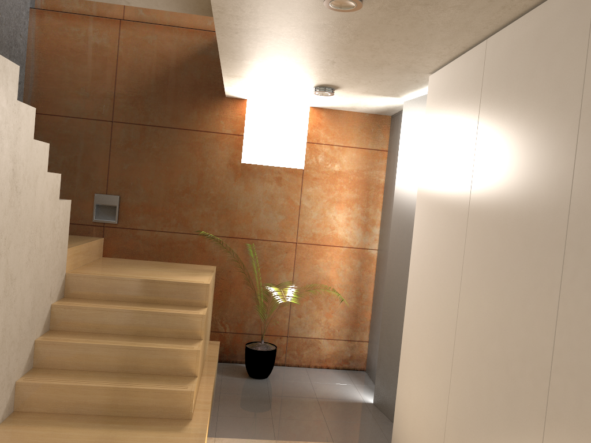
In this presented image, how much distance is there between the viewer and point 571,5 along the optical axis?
1.90 m

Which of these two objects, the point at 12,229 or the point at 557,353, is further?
the point at 12,229

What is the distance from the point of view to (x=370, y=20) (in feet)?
8.24

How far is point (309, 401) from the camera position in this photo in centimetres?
416

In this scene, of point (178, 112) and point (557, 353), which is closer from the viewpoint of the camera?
point (557, 353)

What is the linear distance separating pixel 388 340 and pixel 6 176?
291 centimetres

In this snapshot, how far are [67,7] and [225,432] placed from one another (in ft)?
13.0

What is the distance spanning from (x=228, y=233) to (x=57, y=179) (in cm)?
177

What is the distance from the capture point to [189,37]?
4743mm

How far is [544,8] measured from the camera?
81.9 inches

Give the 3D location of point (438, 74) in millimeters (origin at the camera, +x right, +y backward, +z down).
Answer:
(894, -3203, -923)

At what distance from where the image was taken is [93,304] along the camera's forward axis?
3621 mm

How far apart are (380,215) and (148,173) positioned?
2250mm

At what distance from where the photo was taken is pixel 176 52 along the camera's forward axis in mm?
4739

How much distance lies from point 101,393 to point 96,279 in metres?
0.97

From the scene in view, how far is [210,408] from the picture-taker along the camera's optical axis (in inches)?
142

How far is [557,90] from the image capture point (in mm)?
1943

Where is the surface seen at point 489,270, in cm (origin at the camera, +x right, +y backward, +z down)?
(89, -234, 23)

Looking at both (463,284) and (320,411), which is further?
(320,411)

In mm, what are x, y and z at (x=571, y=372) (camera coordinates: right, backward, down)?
(928, -1721, 507)

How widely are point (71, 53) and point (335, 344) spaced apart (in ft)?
12.0

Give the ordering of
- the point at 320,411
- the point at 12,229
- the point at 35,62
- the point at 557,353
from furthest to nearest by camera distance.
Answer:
the point at 35,62 > the point at 320,411 > the point at 12,229 > the point at 557,353

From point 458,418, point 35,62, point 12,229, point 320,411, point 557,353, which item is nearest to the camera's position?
point 557,353
